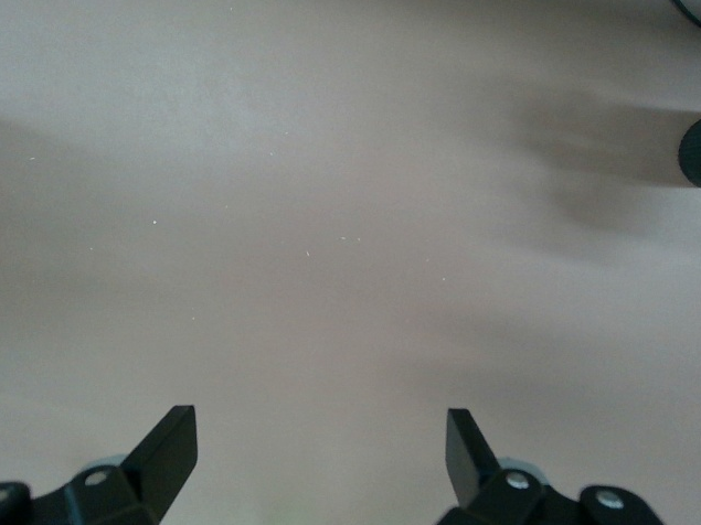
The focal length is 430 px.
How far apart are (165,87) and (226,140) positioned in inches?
4.22

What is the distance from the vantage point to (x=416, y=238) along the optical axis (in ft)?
1.930

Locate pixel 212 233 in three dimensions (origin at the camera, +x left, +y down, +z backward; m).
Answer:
(0.193, -0.041, -0.600)

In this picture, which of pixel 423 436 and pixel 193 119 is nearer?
pixel 193 119

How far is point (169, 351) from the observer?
631mm

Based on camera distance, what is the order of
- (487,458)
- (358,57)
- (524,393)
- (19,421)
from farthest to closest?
(19,421)
(524,393)
(358,57)
(487,458)

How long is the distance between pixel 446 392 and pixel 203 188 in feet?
1.483

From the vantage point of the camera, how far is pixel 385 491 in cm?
65.2

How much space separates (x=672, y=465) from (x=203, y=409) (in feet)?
2.315

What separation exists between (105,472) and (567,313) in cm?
61.0

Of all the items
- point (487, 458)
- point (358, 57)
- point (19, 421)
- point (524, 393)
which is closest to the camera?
point (487, 458)

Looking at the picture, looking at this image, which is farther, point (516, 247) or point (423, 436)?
point (423, 436)

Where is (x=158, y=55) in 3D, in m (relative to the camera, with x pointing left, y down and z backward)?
(0.255, -0.275, -0.565)

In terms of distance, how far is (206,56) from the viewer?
22.14 inches

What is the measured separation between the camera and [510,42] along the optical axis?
1.780 feet

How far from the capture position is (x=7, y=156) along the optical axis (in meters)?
0.594

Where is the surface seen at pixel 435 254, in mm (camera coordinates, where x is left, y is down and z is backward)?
(-117, -11, -591)

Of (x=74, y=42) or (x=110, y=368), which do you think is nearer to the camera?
(x=74, y=42)

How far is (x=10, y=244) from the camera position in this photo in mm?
615

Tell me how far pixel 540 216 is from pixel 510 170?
0.075m

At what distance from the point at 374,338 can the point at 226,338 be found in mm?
216

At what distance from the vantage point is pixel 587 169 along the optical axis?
563mm

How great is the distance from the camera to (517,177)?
56.9cm
